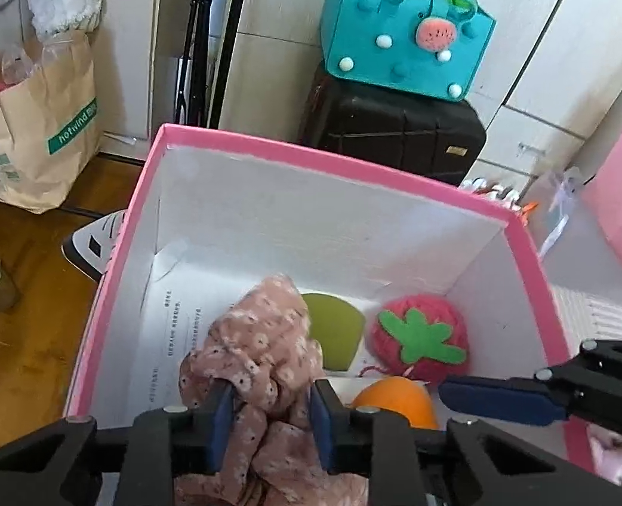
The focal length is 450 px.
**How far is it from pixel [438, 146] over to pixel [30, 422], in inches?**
39.5in

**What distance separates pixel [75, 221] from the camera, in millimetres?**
1061mm

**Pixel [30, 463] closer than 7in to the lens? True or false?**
true

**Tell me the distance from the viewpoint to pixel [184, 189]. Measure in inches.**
9.0in

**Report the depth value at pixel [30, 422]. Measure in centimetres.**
73.1cm

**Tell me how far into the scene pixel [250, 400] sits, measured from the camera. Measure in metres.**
0.149m

